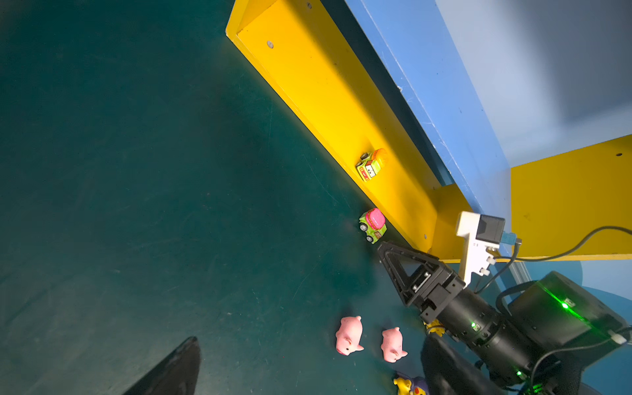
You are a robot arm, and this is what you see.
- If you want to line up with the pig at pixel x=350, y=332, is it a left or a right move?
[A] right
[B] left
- [A] right
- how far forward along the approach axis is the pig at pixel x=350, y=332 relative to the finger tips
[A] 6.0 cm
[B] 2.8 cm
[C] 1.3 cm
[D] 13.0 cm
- [D] 13.0 cm
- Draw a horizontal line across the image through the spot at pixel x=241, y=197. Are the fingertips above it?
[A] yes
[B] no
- [B] no
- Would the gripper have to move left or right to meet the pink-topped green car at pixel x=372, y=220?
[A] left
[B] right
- [B] right
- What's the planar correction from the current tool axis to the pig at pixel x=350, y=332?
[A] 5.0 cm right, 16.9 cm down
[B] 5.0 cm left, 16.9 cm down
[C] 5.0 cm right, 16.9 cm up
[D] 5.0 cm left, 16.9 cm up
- [A] 5.0 cm right, 16.9 cm down
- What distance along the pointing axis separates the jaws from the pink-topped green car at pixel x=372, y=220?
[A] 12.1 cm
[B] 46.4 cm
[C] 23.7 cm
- [C] 23.7 cm
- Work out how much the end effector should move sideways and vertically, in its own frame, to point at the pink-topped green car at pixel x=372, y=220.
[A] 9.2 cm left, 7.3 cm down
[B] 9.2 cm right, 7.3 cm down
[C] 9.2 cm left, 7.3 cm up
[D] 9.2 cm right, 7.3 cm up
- [B] 9.2 cm right, 7.3 cm down
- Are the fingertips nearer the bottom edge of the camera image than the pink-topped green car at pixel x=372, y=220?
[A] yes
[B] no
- [A] yes
